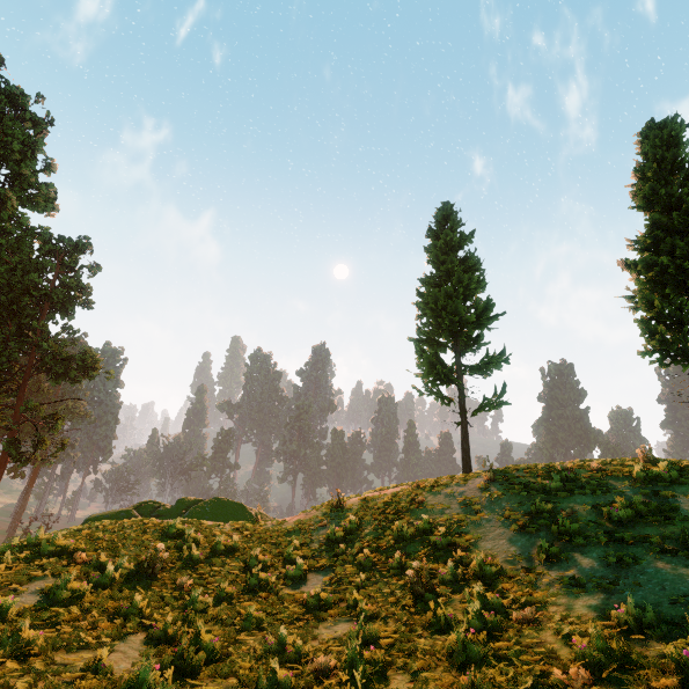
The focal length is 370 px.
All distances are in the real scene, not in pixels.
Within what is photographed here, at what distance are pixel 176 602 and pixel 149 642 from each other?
1936 millimetres

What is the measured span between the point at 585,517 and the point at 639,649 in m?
5.65

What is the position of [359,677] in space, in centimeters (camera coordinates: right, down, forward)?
(17, 379, 410)

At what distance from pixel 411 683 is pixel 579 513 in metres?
7.45

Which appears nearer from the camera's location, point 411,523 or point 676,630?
point 676,630

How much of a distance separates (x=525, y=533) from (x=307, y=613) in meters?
5.93

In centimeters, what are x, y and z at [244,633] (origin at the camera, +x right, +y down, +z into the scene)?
(-181, 528, 659)

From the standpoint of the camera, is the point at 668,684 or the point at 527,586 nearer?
the point at 668,684

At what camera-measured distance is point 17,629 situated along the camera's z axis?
4858mm

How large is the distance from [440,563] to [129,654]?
7.15 m

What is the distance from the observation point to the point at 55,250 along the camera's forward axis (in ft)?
108

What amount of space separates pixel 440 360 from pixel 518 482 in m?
7.78

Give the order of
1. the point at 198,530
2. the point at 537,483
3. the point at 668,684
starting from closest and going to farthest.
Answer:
1. the point at 668,684
2. the point at 537,483
3. the point at 198,530

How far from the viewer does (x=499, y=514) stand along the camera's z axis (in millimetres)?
11070

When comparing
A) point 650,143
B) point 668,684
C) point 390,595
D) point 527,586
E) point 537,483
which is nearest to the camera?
point 668,684

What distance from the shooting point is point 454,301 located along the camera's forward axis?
1898 cm

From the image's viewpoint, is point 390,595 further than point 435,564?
No

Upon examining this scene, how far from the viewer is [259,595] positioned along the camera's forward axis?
8.78 meters

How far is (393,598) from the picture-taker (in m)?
8.10

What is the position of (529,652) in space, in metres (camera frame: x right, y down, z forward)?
(2.57, 4.29, 5.05)

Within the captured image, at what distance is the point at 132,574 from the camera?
28.3ft

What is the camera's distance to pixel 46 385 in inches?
2305

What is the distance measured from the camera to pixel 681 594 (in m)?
5.71
